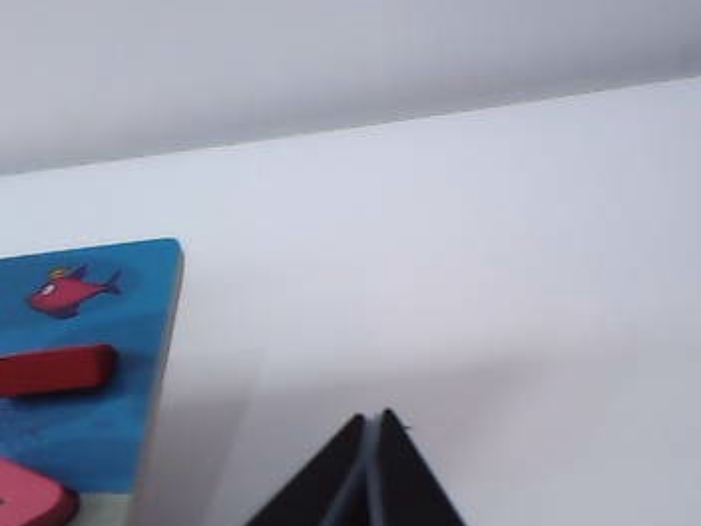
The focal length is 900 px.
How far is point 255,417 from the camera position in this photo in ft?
1.047

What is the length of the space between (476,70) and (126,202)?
0.744ft

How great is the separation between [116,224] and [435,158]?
0.559 ft

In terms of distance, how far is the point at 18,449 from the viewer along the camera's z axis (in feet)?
0.850

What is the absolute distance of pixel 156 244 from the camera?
307 mm

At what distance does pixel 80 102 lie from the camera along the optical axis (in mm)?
603

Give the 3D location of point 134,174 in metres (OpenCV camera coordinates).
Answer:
(-0.125, -0.052, 0.543)

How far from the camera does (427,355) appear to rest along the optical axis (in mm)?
331

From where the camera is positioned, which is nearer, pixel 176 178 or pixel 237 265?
pixel 237 265

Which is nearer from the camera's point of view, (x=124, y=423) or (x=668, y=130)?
(x=124, y=423)

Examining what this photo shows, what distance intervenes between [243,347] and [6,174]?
1.128 feet

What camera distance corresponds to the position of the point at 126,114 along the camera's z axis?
0.605 metres

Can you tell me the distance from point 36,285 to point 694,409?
0.707ft

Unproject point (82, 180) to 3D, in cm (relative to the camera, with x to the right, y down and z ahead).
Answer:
(-15.6, -4.8, 54.9)

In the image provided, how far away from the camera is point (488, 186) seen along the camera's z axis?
445 mm

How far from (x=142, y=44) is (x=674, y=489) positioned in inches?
17.36

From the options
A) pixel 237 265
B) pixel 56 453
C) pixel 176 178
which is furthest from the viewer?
pixel 176 178

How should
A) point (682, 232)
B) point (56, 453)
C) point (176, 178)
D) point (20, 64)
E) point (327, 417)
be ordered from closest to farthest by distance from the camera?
point (56, 453) < point (327, 417) < point (682, 232) < point (176, 178) < point (20, 64)

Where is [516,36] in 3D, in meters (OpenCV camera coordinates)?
(0.102, -0.139, 0.552)

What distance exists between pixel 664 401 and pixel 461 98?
12.92 inches

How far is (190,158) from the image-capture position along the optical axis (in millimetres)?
550

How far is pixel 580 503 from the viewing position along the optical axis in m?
0.256

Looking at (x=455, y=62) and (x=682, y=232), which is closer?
(x=682, y=232)
